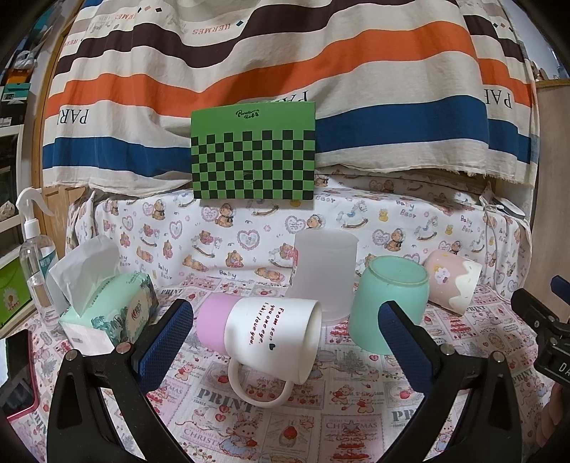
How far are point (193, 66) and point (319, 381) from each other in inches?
21.57

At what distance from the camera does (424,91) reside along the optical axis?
0.747ft

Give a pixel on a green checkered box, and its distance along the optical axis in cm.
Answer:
(253, 153), 26.9 cm

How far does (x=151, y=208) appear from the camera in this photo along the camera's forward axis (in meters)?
0.336

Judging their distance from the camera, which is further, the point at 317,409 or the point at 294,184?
the point at 294,184

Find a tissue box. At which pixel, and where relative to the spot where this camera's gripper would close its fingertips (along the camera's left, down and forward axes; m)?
[107, 310], offset (0.189, 0.043, 0.038)

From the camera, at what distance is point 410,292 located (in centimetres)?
18.2

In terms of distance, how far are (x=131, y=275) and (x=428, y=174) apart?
568 millimetres

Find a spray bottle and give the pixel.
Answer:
[36, 264]

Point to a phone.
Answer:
(18, 374)

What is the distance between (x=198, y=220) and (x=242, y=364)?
8.87 inches

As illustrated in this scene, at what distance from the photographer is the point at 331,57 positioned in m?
0.272

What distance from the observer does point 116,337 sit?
0.158 meters

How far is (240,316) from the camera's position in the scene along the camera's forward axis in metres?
0.175

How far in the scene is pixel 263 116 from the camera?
24.9 centimetres

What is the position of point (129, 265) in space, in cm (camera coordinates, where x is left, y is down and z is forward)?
(33.6, 6.0, 38.7)

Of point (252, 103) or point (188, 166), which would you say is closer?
point (252, 103)

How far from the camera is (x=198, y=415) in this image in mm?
129

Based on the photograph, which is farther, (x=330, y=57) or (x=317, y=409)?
(x=330, y=57)

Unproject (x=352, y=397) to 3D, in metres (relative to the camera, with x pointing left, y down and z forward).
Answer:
(-0.063, 0.145, 0.154)

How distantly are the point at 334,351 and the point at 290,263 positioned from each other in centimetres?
15.3
